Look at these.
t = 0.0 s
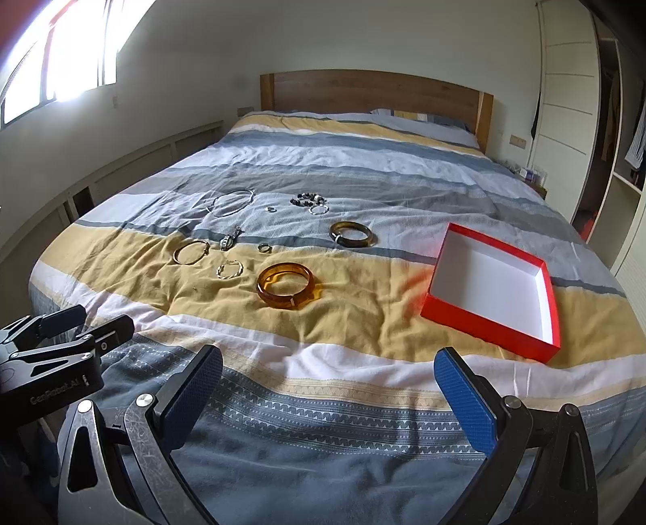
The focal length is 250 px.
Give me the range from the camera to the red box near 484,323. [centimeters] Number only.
24.4
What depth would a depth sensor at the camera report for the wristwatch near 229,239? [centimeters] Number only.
40.7
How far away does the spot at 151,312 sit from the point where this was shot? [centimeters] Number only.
27.9
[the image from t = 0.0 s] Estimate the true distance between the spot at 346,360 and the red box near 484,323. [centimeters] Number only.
16.6
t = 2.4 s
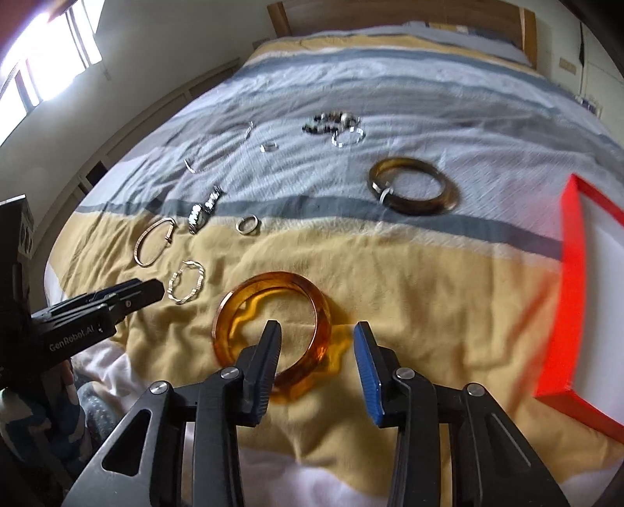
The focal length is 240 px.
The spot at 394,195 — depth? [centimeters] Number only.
17.6
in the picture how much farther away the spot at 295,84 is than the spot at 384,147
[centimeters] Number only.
24.1
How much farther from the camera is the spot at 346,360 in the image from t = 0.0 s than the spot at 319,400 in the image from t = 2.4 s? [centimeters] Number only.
13.1
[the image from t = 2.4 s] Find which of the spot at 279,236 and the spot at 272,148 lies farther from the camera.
spot at 272,148
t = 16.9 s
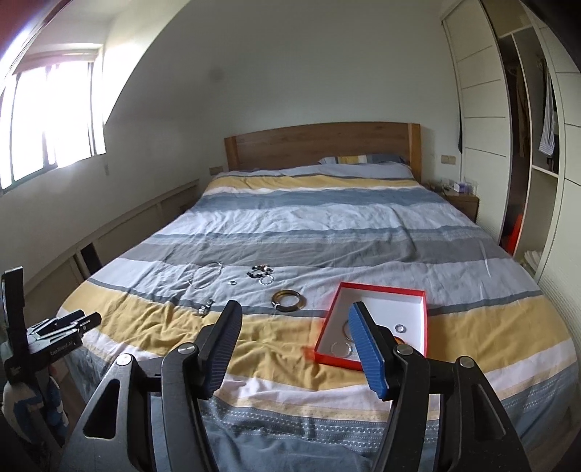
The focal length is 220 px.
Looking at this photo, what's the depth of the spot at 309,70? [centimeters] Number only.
157.0
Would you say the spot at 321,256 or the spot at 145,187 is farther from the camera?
spot at 145,187
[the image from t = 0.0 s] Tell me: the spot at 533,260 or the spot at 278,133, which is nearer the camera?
spot at 533,260
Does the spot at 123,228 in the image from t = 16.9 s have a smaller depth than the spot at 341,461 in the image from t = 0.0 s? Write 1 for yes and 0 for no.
0
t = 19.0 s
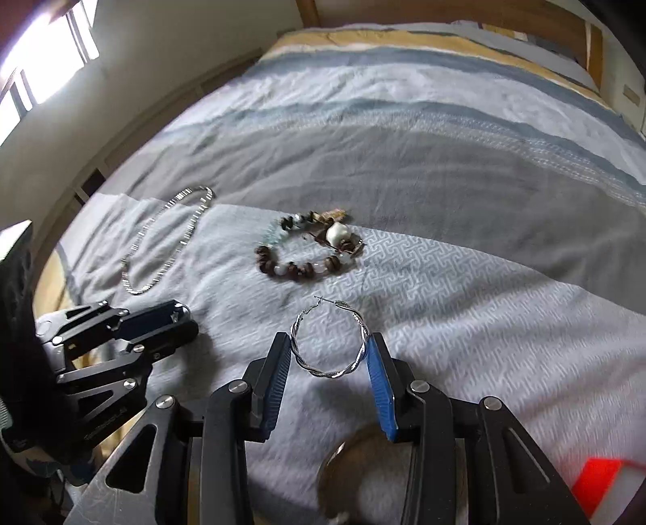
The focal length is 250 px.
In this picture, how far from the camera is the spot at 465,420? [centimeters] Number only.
6.2
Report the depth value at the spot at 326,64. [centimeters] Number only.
54.9
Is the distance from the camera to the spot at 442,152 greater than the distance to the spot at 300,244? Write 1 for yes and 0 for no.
1
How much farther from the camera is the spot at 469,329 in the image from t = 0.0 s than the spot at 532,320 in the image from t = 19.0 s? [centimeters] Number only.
14.7
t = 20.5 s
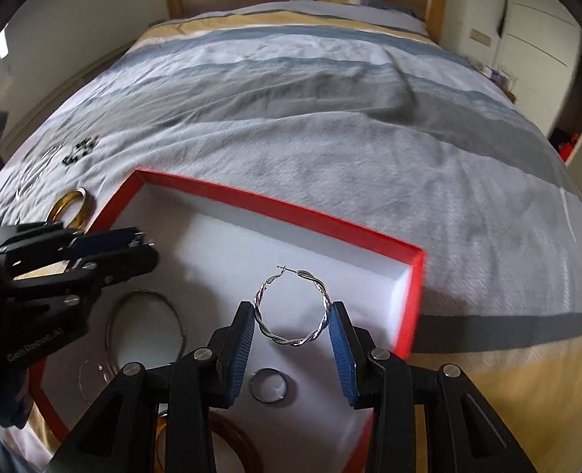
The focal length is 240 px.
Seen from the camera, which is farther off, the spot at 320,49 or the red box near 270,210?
spot at 320,49
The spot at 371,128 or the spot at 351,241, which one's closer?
spot at 351,241
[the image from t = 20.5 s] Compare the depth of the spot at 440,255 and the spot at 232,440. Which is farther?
spot at 440,255
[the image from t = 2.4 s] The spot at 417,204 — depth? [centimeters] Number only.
17.2
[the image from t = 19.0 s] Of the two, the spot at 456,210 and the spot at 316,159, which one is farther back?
spot at 316,159
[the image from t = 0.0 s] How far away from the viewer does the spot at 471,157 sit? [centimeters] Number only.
108.1
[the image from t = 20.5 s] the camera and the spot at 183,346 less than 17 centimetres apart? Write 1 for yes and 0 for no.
1
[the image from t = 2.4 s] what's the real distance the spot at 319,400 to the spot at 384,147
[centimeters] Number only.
23.8
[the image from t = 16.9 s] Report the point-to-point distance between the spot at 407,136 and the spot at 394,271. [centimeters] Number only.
166.7
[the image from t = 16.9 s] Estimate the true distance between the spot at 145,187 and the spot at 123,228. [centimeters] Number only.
41.9
